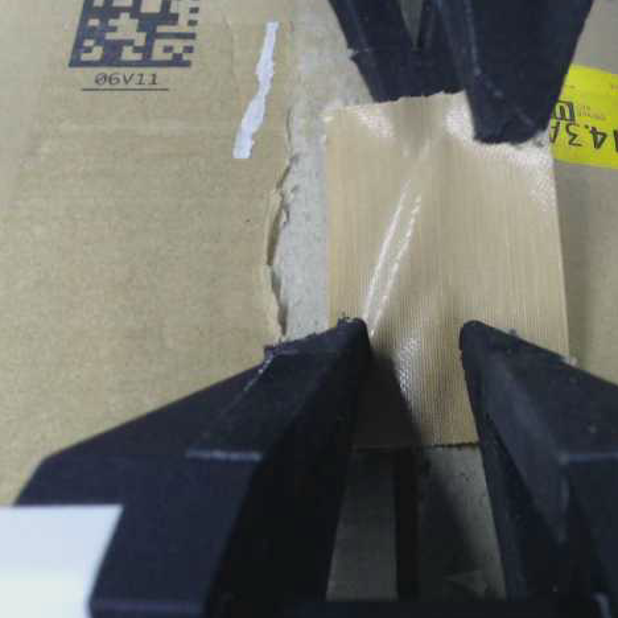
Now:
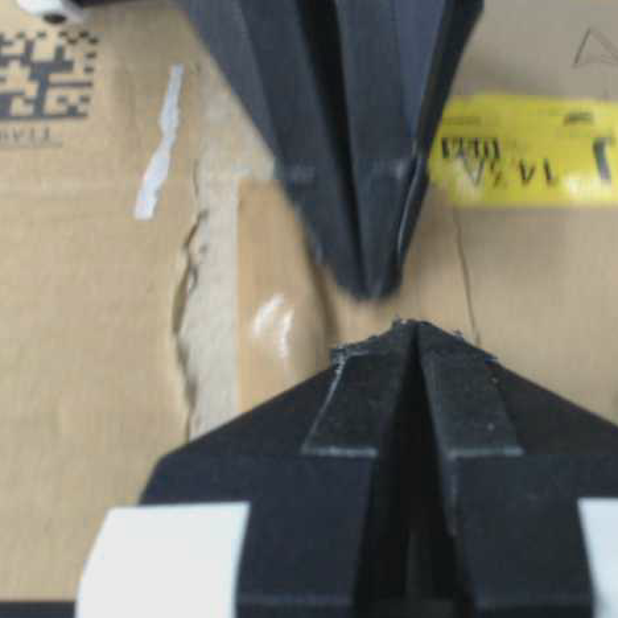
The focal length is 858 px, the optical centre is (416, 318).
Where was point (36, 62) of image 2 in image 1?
[144, 14]
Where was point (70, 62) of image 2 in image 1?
[175, 16]
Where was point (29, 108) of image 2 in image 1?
[138, 55]
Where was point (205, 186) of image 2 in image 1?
[297, 132]
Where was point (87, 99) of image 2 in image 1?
[191, 49]
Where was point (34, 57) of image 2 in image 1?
[143, 10]
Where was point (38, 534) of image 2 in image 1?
hidden
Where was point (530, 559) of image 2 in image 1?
on the gripper
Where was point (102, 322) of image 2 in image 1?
[204, 250]
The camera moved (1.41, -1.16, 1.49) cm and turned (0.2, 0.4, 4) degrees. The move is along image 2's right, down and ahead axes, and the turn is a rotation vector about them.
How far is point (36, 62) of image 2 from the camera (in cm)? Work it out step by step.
In image 1: (144, 14)
Lens distortion: small
Without the rotation = (144, 14) rotated by (-0.2, -0.4, -4) degrees = (117, 37)
Parallax in x = 117 − 36 = 81 px
Pixels from centre = 117 − 416 = -299 px
Depth = (focal length × move right − pixels from centre × move ahead) ÷ parallax = (858 × 1.41 − (-299) × 1.49) ÷ 81 = (1209.78 − (-445.51)) ÷ 81 = 1655.29 ÷ 81 = 20.4 cm
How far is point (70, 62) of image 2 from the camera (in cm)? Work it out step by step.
In image 1: (175, 16)
Lens distortion: small
Without the rotation = (175, 16) rotated by (-0.2, -0.4, -4) degrees = (148, 36)
Parallax in x = 148 − 70 = 78 px
Pixels from centre = 148 − 416 = -268 px
Depth = (focal length × move right − pixels from centre × move ahead) ÷ parallax = (858 × 1.41 − (-268) × 1.49) ÷ 78 = (1209.78 − (-399.32)) ÷ 78 = 1609.1 ÷ 78 = 20.6 cm
